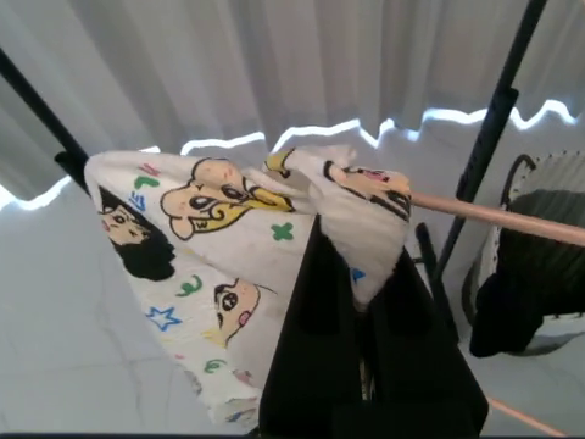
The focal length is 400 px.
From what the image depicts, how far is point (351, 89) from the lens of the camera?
1431 mm

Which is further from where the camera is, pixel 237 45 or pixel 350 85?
pixel 350 85

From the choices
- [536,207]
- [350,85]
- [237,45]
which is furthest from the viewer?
[350,85]

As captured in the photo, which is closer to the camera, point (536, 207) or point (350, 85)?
point (536, 207)

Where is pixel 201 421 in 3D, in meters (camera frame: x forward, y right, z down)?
(1.080, -0.243, 0.546)

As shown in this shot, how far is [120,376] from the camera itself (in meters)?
1.17

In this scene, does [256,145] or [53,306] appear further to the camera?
[256,145]

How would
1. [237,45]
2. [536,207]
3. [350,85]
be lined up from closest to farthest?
1. [536,207]
2. [237,45]
3. [350,85]

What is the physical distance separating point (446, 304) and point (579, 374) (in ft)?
1.26

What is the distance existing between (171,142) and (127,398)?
0.91 m

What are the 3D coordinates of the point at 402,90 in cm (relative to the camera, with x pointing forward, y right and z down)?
(141.3, 40.1, -46.5)

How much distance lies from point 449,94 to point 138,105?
112.6cm

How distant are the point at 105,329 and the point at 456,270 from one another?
1.11 m

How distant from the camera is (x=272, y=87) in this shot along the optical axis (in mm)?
1390

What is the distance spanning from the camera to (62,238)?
144.7 centimetres

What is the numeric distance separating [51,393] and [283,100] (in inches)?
46.44

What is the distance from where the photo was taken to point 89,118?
4.757 ft

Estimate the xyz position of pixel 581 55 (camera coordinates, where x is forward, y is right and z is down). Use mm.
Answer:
(1315, 1008, -572)

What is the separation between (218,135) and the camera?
5.237 ft

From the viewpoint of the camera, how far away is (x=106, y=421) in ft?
3.64

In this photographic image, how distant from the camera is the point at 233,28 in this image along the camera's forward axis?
3.856 ft

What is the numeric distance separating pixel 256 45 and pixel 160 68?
1.076 ft

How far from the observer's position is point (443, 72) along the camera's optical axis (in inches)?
54.05
